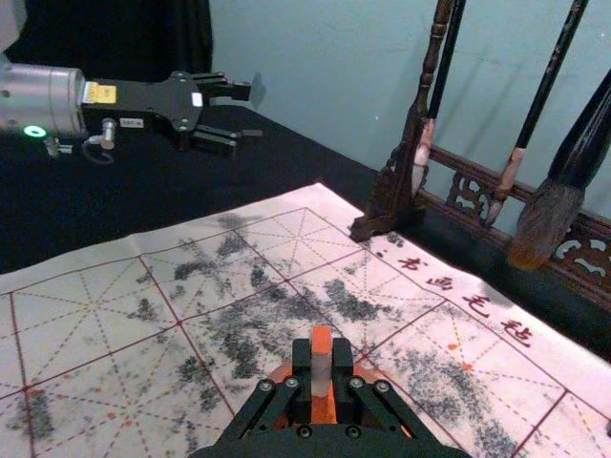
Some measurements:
measured depth of the spot at pixel 311,293: 12.8 inches
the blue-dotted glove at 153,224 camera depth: not in this picture
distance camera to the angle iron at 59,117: no angle iron in view
